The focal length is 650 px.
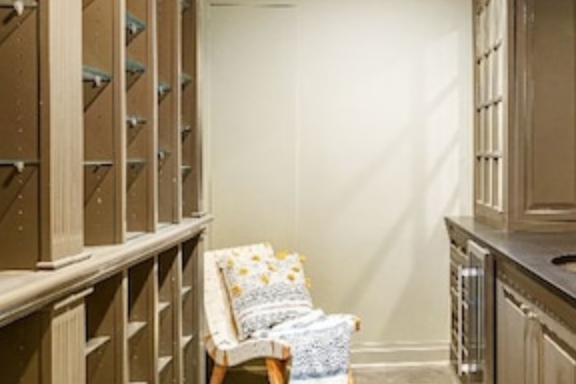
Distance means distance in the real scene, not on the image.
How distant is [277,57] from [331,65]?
351mm

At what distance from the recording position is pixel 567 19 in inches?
127

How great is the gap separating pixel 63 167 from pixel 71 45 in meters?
0.30

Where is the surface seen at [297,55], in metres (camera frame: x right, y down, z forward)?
(0.08, -0.90, 4.31)

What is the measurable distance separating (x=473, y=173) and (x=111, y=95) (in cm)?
275

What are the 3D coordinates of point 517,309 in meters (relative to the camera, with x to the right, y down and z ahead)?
(0.89, 0.46, 2.44)

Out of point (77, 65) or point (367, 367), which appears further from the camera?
point (367, 367)

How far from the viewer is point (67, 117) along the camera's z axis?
1704mm

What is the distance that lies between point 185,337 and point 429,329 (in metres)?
1.89

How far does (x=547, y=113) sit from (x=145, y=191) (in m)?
2.09

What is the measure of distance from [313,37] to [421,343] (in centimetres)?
215

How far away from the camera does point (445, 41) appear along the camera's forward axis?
4190 millimetres

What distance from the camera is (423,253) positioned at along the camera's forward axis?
14.1 feet

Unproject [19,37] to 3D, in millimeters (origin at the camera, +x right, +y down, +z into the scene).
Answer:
(-594, -359, 1643)

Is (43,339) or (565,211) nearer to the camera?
(43,339)

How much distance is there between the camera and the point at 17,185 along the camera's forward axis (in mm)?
1658

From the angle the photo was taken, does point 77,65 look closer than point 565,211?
Yes

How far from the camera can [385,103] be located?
4257 millimetres

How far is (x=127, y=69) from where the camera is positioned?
2392 mm

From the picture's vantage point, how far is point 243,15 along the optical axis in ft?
14.2

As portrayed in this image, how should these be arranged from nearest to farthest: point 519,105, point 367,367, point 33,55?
point 33,55 < point 519,105 < point 367,367

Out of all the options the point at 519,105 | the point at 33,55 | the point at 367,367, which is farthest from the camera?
the point at 367,367

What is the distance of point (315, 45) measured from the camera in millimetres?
4288
